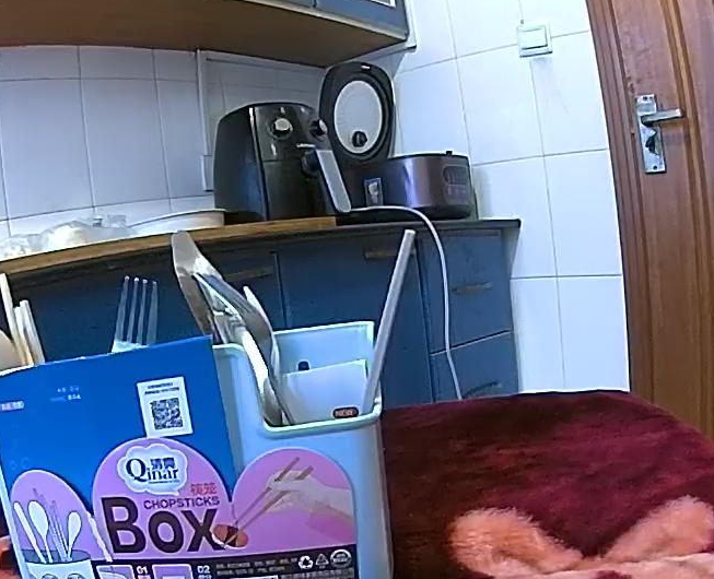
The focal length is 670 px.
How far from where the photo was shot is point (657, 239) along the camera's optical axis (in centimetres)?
138.6

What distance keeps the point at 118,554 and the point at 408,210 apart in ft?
3.769

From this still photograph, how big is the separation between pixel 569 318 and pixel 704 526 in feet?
4.311

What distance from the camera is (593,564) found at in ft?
0.949

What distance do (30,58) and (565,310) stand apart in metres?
1.333

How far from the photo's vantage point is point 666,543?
0.288 metres

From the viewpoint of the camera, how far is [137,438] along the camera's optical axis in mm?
262

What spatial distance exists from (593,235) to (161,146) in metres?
1.002

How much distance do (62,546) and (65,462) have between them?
0.041 meters

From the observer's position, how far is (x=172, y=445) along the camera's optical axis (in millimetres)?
259

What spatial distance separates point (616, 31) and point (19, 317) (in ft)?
4.713

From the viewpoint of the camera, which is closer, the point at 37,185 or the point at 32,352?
the point at 32,352

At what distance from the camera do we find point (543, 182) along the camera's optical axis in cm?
156.9

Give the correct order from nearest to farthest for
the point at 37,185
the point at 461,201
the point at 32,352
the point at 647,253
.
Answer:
the point at 32,352 → the point at 37,185 → the point at 647,253 → the point at 461,201

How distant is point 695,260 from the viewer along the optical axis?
52.53 inches

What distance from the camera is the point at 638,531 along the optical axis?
0.300 meters

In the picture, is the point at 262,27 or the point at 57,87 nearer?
the point at 57,87

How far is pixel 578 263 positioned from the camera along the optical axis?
1.535 meters

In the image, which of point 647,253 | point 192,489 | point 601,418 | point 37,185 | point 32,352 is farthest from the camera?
point 647,253

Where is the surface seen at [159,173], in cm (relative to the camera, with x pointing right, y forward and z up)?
(-44.0, 146.9, 28.1)

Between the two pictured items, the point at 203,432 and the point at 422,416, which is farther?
the point at 422,416

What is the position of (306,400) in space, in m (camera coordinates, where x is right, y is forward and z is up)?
(-0.024, 0.320, -0.053)

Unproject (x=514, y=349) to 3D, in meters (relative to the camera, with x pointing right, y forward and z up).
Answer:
(0.389, 1.632, -0.140)
